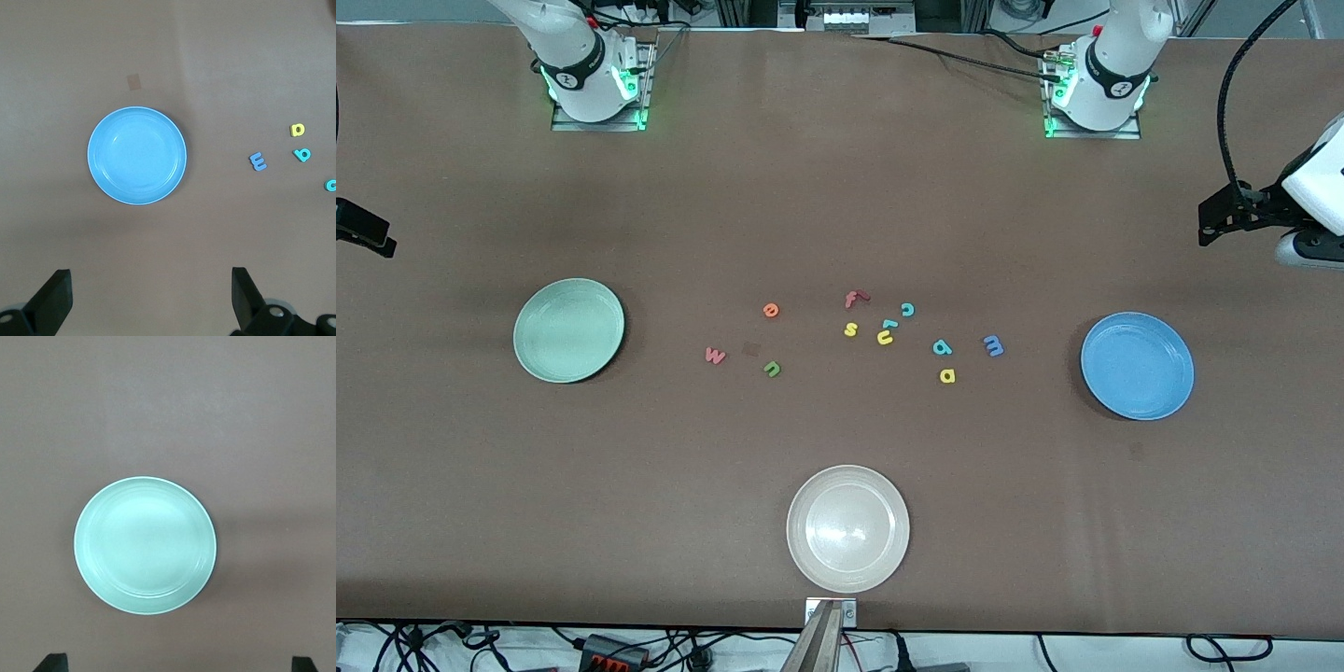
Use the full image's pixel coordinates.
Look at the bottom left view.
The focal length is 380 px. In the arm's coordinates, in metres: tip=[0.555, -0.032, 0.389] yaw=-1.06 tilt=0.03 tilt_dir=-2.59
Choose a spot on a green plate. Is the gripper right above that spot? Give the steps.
Green plate: at (145, 545)
Going straight down, the gripper lands at: (197, 528)
Offset right in the picture ≈ -0.076 m
Offset up in the picture ≈ -0.024 m
Picture right, in the arm's axes = (cos(yaw), sin(yaw)) = (cos(-1.06), sin(-1.06)) = (0.489, -0.872)
Picture up, in the arm's axes = (-sin(yaw), cos(yaw)) = (0.872, 0.489)
Move = offset right × picture right + offset up × picture up = -0.076 × (0.489, -0.872) + (-0.024) × (0.872, 0.489) = (-0.058, 0.055) m
New position = tip + move = (0.555, -0.032) + (-0.058, 0.055) = (0.497, 0.023) m
Length of the move = √((-0.058)² + 0.055²) = 0.080 m
Lined up (within 0.02 m)? 0.080 ≥ 0.02, so no
